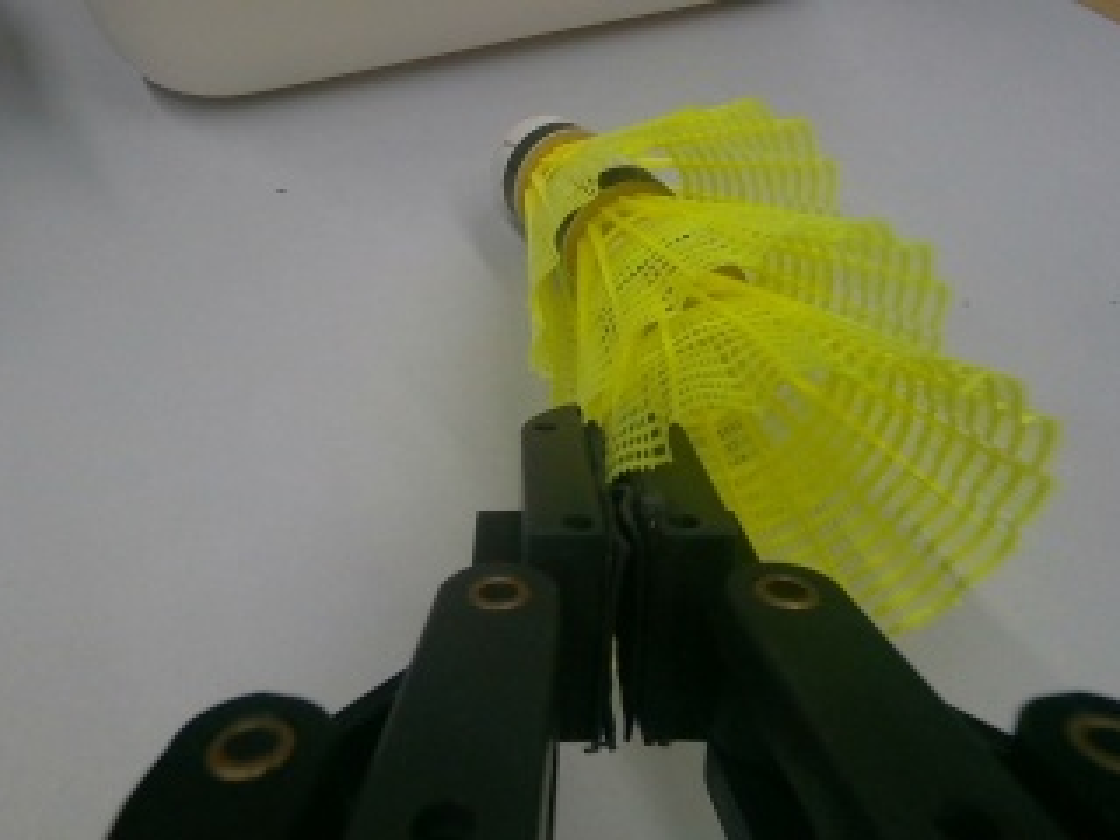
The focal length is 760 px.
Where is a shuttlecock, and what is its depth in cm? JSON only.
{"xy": [740, 309], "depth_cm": 11.9}
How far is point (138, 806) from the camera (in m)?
0.051
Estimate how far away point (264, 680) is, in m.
0.123
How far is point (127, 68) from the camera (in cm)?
23.0
